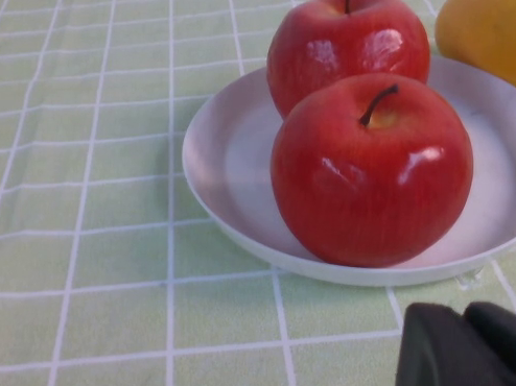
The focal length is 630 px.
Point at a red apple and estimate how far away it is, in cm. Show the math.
Pixel: (373, 164)
Edge pixels: (281, 215), (461, 125)
Apparent span = sqrt((461 - 281)^2 + (215 - 125)^2) = 201 px
Actual span: about 7.7 cm
Depth = focal length * actual span / apparent span = 630 * 7.7 / 201 = 24.1 cm
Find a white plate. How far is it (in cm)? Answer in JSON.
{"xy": [231, 130], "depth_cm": 35.9}
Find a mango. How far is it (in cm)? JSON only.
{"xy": [491, 25], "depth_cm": 34.2}
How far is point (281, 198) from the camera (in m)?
0.260
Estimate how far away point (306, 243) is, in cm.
26.4
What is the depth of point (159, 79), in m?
0.422
